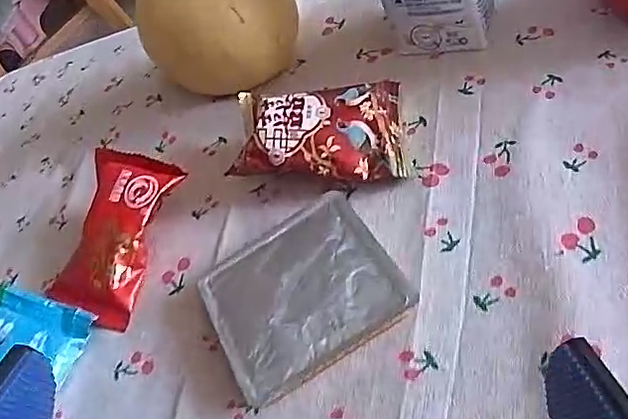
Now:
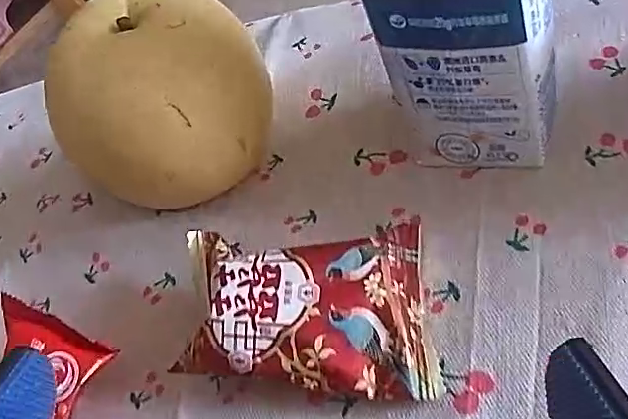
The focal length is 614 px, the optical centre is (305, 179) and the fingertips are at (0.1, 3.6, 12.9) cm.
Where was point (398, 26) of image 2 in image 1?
out of view
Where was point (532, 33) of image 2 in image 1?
out of view
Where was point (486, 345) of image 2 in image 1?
[443, 148]
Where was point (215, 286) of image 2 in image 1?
[260, 113]
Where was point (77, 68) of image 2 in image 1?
out of view
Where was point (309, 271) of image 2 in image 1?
[323, 100]
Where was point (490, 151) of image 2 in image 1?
[448, 37]
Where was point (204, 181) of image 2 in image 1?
[251, 65]
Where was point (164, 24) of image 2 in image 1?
out of view
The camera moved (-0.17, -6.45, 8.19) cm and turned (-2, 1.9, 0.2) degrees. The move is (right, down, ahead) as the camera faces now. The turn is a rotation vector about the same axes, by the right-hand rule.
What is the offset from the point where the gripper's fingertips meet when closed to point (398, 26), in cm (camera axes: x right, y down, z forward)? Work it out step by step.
Same point in image 1: out of view, so can't triangulate
Estimated depth ~ 15.6 cm
Right of the camera = (x - centre x) * depth / focal length = (398 - 305) * 15.6 / 614 = 2.4 cm
Down from the camera = (y - centre y) * depth / focal length = (26 - 179) * 15.6 / 614 = -3.9 cm
Offset = (right, down, depth) - fingertips = (2.4, -3.9, 15.6) - (0.1, 3.6, 12.9) = (2.3, -7.5, 2.7) cm
Would the fingertips close on that exact spot? no
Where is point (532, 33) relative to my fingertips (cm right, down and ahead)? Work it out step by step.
Same point in image 1: out of view, so can't triangulate
Estimated depth ~ 14.7 cm
Right of the camera ~ 5.8 cm
Down from the camera ~ -3.7 cm
Offset = (right, down, depth) - fingertips = (5.8, -3.7, 14.7) - (0.1, 3.6, 12.9) = (5.7, -7.3, 1.8) cm
Would the fingertips close on that exact spot? no
